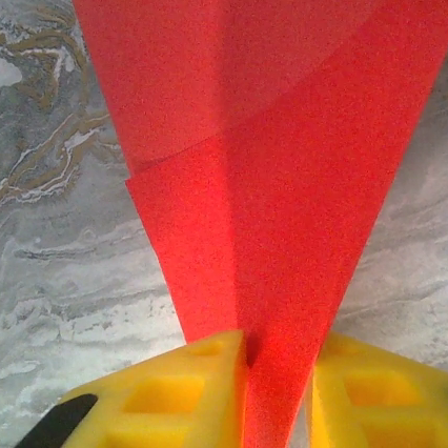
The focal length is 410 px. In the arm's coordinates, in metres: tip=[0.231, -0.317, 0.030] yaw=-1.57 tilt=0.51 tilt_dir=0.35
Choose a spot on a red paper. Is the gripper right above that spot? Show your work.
Red paper: at (272, 68)
Where the gripper would land: (272, 347)
Offset right in the image ~ 0.000 m
Offset up in the image ~ 0.067 m
Image right, in the arm's axes = (cos(yaw), sin(yaw)) = (cos(-1.57), sin(-1.57)) = (0.001, -1.000)
Image up, in the arm's axes = (-sin(yaw), cos(yaw)) = (1.000, 0.001)
Move = offset right * image right + offset up * image up = 0.000 * (0.001, -1.000) + 0.067 * (1.000, 0.001) = (0.067, 0.000) m
New position = tip + move = (0.231, -0.317) + (0.067, 0.000) = (0.298, -0.317) m
Distance to move = sqrt(0.067**2 + 0.000**2) = 0.067 m
Lined up (within 0.02 m)? 0.067 >= 0.02, so no
